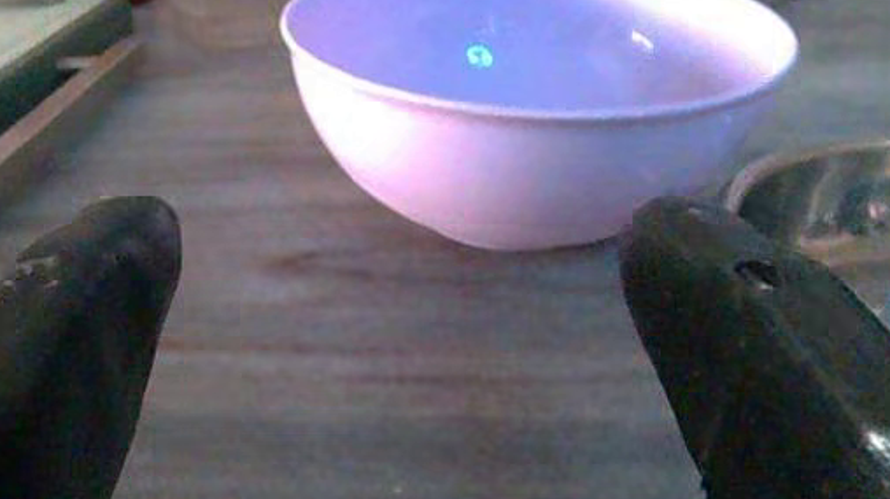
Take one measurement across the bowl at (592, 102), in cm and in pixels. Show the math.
True size: about 11.0 cm
Opposite edges: (302, 102), (769, 102)
Size in the image = 769 - 302 = 467 px
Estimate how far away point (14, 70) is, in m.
0.287
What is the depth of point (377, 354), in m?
0.174
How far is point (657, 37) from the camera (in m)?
0.232
